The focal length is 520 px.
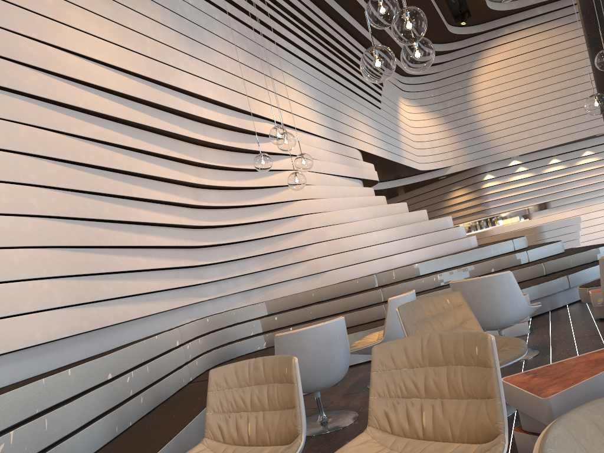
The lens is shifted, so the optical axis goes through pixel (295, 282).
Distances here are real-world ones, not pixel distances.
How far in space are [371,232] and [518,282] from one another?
194 cm

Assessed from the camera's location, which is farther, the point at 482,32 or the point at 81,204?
the point at 482,32

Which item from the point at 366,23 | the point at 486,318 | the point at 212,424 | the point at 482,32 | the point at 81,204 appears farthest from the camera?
the point at 482,32

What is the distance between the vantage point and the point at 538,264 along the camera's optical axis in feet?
21.6

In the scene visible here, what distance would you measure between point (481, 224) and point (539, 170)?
197 cm

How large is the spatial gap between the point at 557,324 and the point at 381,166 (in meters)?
6.13

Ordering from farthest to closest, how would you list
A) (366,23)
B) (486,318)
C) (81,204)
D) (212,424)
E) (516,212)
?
(516,212)
(366,23)
(486,318)
(81,204)
(212,424)

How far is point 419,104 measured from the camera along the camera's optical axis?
42.6 feet

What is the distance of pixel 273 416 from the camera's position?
2.51m

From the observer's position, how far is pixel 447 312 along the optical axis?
3637mm

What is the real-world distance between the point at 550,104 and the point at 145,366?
12.3 meters

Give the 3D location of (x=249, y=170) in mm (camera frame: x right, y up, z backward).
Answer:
(-508, 1224, -5652)

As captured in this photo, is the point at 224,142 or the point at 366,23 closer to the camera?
the point at 224,142

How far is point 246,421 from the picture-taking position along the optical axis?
259cm

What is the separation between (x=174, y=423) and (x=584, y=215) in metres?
13.7

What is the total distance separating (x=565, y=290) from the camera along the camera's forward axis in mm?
6298

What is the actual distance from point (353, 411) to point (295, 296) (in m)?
2.38

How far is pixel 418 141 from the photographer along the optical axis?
1278 cm

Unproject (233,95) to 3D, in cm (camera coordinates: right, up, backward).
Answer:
(-62, 186, -517)

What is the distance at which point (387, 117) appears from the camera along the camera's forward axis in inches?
423

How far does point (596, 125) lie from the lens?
40.5 feet

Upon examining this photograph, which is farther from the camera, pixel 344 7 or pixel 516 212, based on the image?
pixel 516 212

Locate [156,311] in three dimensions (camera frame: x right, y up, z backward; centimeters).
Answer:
(-116, -24, -433)
